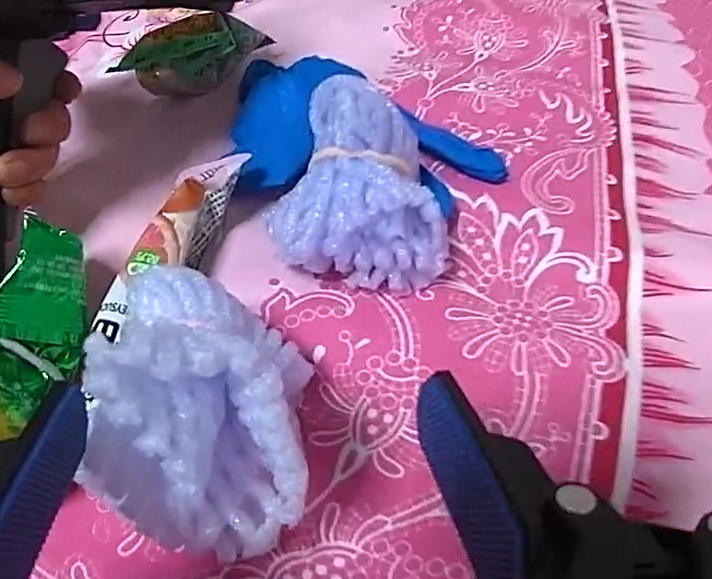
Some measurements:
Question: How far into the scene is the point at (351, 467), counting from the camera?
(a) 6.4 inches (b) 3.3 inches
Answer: a

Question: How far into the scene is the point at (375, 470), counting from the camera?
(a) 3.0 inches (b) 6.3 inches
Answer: b

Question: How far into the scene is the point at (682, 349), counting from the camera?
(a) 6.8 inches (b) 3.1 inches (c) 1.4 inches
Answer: a

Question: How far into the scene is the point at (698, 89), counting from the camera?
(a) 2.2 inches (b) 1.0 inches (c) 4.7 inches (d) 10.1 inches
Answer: d

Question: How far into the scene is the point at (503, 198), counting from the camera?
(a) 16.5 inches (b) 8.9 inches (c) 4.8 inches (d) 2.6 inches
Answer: b

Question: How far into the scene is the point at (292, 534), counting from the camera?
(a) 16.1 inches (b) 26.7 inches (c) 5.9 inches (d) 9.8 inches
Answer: c

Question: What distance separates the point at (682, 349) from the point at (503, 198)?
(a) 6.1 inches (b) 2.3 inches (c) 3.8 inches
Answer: c

